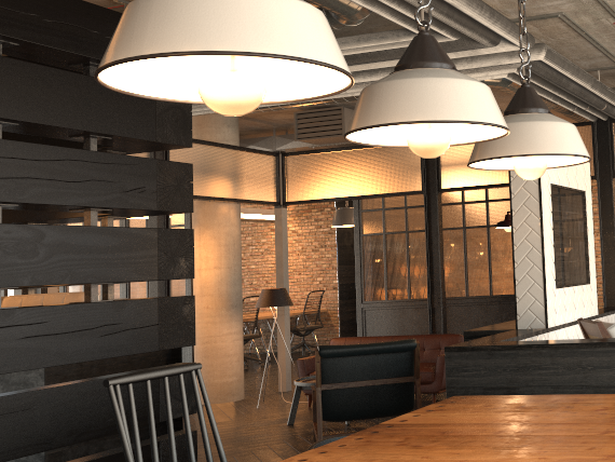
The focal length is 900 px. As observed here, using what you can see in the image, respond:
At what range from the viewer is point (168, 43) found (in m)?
1.26

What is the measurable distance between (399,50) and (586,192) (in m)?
2.12

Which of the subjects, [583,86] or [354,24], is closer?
[354,24]

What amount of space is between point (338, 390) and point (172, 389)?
1.45 metres

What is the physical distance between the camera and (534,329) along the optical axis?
5.98 m

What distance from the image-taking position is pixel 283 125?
36.9 feet

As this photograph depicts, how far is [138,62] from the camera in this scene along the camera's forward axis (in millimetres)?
1505

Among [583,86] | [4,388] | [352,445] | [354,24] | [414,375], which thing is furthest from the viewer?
[583,86]

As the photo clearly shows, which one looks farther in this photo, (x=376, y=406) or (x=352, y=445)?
(x=376, y=406)

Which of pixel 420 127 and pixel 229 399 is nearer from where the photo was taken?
pixel 420 127

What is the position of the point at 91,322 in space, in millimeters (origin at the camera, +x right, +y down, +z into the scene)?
(-1026, 448, 5029)

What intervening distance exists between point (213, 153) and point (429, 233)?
2398 millimetres

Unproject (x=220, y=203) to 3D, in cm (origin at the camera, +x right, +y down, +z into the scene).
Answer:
(-88, -31, 1036)

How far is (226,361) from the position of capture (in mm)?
10284

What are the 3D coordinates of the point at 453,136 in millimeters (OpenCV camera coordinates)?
(338, -223, 2130)

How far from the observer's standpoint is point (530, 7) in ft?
20.2

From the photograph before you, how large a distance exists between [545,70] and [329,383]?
9.04 feet

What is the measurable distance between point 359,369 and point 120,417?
409 centimetres

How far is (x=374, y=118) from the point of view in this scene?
186cm

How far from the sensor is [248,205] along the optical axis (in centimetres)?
1712

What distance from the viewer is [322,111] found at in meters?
10.0

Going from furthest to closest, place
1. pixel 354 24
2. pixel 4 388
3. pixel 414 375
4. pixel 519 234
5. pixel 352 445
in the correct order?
pixel 414 375 → pixel 519 234 → pixel 354 24 → pixel 4 388 → pixel 352 445

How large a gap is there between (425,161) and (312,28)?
8709 millimetres
